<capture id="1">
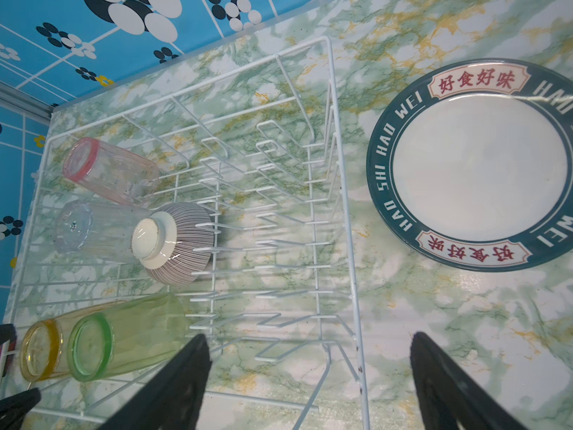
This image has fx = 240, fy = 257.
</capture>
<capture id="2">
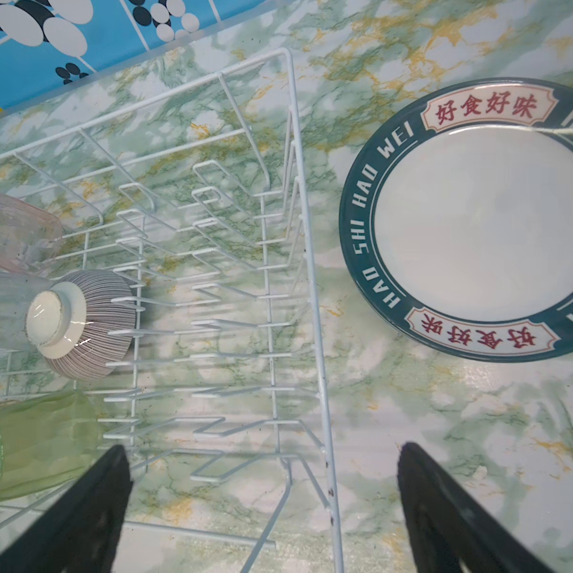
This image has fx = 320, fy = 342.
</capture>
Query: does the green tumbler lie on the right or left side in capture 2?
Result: Left
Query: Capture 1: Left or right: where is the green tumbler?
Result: Left
